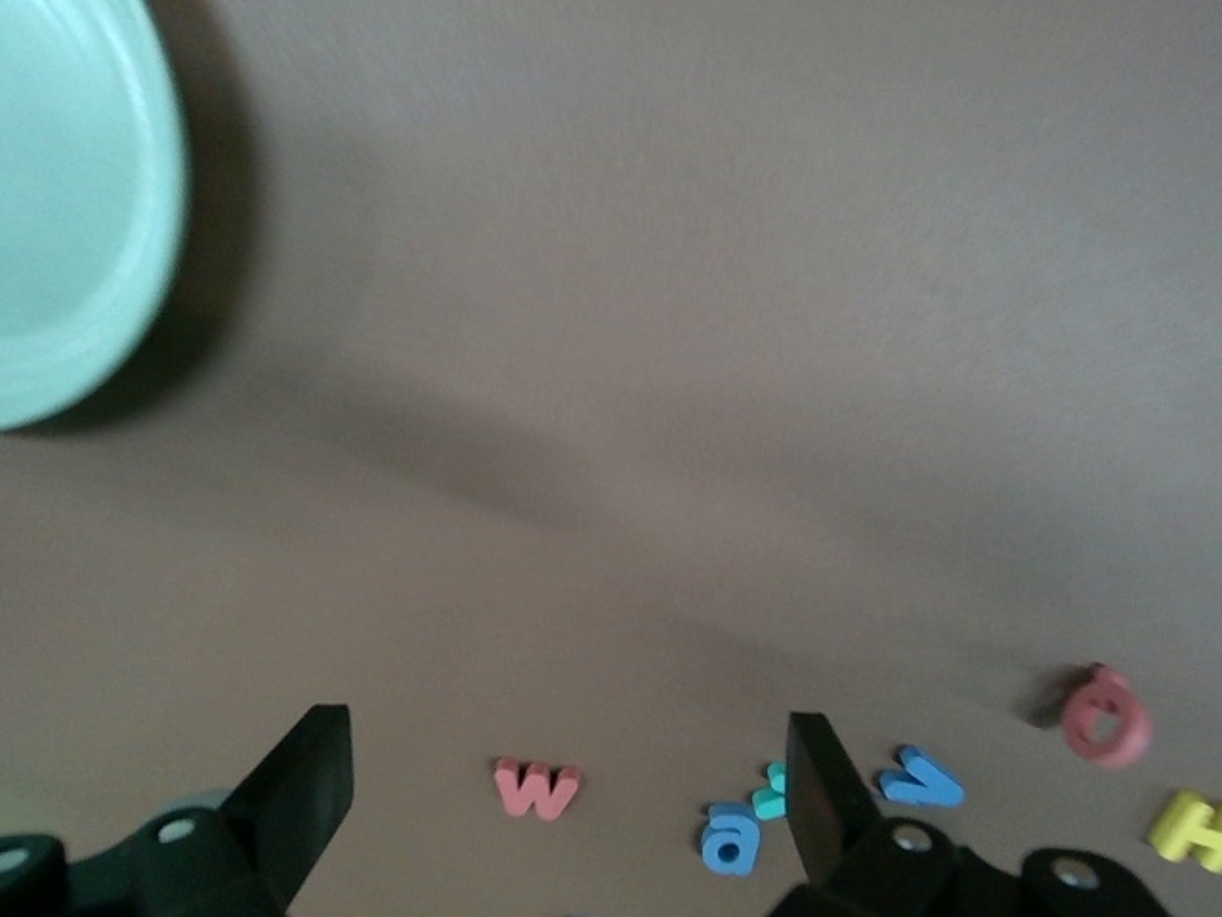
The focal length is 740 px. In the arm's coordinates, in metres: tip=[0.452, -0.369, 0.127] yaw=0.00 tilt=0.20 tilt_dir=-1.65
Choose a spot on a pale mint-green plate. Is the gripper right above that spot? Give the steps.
Pale mint-green plate: at (90, 119)
Spot straight below the gripper: (595, 531)
Offset right in the picture ~ -0.164 m
Offset up in the picture ~ 0.150 m
Picture right, in the arm's axes = (cos(yaw), sin(yaw)) = (cos(0.00), sin(0.00)) = (1.000, 0.000)
Picture up, in the arm's axes = (-sin(yaw), cos(yaw)) = (0.000, 1.000)
Move = offset right * picture right + offset up * picture up = -0.164 * (1.000, 0.000) + 0.150 * (0.000, 1.000) = (-0.164, 0.150) m
Target = tip + move = (0.452, -0.369) + (-0.164, 0.150) = (0.288, -0.219) m
Length of the move = sqrt((-0.164)**2 + 0.150**2) = 0.222 m
Lined up (within 0.02 m)? 0.222 >= 0.02, so no
